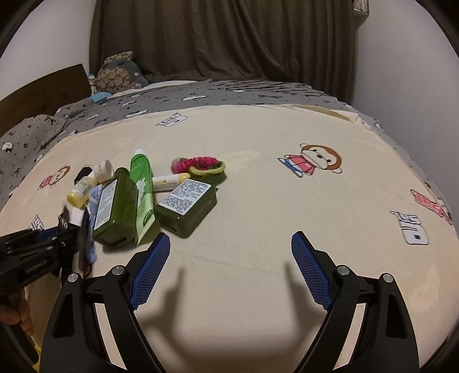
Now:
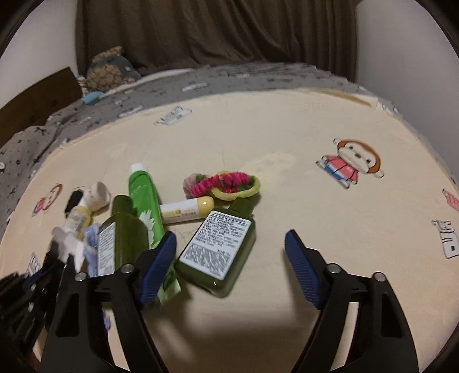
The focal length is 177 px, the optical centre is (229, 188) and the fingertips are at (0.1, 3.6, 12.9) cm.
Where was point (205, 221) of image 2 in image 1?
[181, 184]
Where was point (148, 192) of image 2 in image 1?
[145, 168]
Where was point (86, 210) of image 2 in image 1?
[93, 181]
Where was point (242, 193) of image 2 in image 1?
[210, 170]
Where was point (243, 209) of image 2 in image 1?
[209, 180]
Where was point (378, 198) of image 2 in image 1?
[331, 187]
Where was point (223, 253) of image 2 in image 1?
[188, 201]
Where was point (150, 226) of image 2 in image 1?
[142, 186]
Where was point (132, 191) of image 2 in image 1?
[133, 167]
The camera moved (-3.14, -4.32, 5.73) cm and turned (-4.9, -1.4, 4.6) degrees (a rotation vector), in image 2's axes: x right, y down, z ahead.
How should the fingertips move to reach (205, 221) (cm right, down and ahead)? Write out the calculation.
In image 1: (181, 184)
Lens distortion: small
With the camera's turn undone = (181, 184) rotated by (4.9, 1.4, -4.6) degrees = (185, 173)
Parallax in y = 173 − 221 = -48 px
Pixels from centre = 173 − 188 = -15 px
Depth = (focal length × move down − pixels from centre × move ahead) / parallax = (177 × (-4.32) − (-15) × 5.73) / (-48) = (-764.64 − (-85.95)) / (-48) = -678.69 / (-48) = 14.1 cm
Right of the camera = (x − centre x) × depth / focal length = (205 − 229) × 14.1 / 177 = -1.9 cm
Down from the camera = (y − centre y) × depth / focal length = (221 − 188) × 14.1 / 177 = 2.6 cm
Offset = (right, down, depth) − fingertips = (-1.9, 2.6, 14.1) − (0.1, 3.6, 12.9) = (-2.0, -1.0, 1.2) cm
Between the fingers? maybe
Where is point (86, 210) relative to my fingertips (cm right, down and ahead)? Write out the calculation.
In image 1: (93, 181)
Lens distortion: too large to triangulate
Depth by eye ≈ 16.8 cm
Right of the camera ≈ -17.9 cm
Down from the camera ≈ 2.8 cm
Offset = (right, down, depth) − fingertips = (-17.9, 2.8, 16.8) − (0.1, 3.6, 12.9) = (-18.0, -0.8, 3.9) cm
Between the fingers? no
